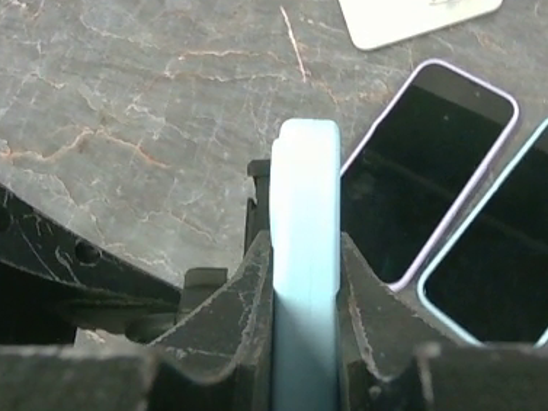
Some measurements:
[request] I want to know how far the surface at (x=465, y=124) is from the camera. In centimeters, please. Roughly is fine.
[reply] about 35 cm
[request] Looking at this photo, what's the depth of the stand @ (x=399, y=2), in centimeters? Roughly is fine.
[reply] about 39 cm
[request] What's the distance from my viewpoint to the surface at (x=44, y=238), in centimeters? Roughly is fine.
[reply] about 18 cm
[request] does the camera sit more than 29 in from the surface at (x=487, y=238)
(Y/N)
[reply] N
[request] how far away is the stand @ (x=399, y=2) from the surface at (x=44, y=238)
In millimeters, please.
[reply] about 311 mm
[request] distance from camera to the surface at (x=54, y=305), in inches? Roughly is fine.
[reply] about 8 in
